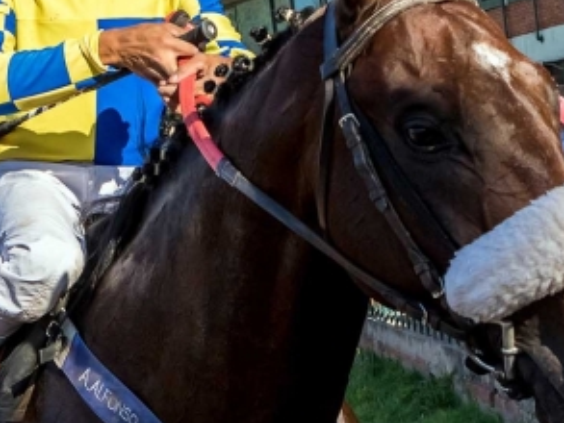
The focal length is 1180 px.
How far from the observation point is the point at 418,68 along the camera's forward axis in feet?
7.23

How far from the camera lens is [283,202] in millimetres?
2570

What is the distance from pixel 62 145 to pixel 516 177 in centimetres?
179

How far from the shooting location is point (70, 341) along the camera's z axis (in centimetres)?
305

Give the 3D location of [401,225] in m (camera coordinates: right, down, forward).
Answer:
(0.22, 0.03, 2.15)

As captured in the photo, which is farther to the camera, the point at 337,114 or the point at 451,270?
the point at 337,114

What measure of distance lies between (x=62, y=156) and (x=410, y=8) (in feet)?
4.94

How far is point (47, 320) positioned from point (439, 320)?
1.35 metres

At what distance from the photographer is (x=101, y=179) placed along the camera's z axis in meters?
3.55

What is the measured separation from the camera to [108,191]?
3.56 metres

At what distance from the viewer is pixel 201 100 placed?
2.93 m

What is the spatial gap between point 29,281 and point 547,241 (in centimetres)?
154

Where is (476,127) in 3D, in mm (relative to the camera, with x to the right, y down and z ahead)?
(344, -148, 2070)

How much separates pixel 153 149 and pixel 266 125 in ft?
1.90

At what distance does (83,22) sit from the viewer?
345cm

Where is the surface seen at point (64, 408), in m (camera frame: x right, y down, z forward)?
(-0.53, 0.49, 2.98)

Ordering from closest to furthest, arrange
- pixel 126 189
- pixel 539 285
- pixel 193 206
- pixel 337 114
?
pixel 539 285 → pixel 337 114 → pixel 193 206 → pixel 126 189

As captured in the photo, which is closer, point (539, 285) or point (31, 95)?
point (539, 285)

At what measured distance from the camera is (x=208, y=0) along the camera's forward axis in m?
3.74

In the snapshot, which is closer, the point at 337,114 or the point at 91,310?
the point at 337,114

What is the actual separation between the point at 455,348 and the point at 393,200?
23.4ft

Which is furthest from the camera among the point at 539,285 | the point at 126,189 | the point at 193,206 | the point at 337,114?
the point at 126,189

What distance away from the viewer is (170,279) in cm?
283
